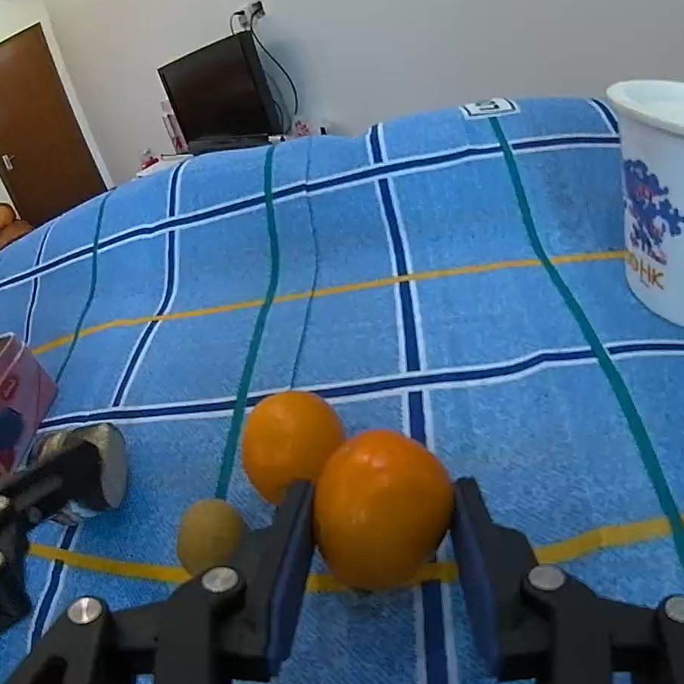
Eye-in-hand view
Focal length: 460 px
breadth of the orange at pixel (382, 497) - 3.2cm
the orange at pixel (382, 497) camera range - 10.0cm
